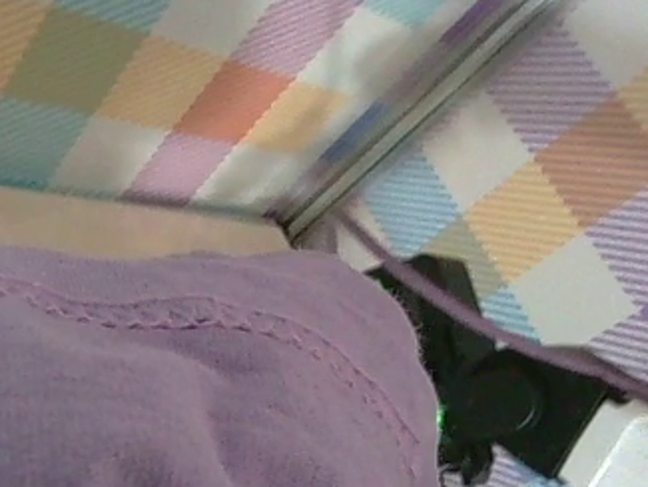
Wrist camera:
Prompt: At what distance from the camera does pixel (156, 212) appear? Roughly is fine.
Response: 30 in

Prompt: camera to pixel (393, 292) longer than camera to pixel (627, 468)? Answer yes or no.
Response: Yes

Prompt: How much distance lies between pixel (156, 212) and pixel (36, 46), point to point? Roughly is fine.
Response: 9 in

